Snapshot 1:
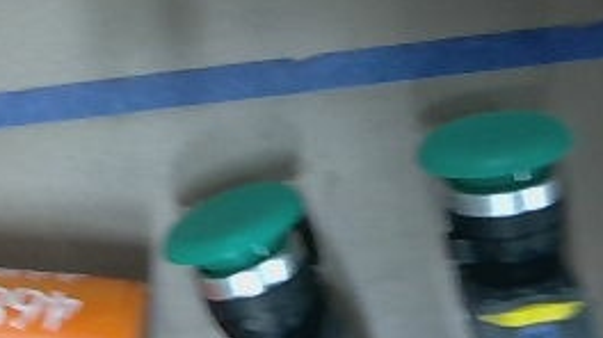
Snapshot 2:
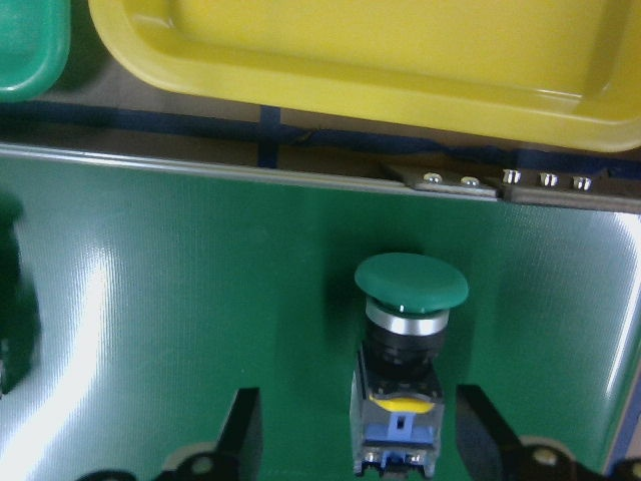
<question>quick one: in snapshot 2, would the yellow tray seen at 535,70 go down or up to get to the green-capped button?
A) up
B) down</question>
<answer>B)</answer>
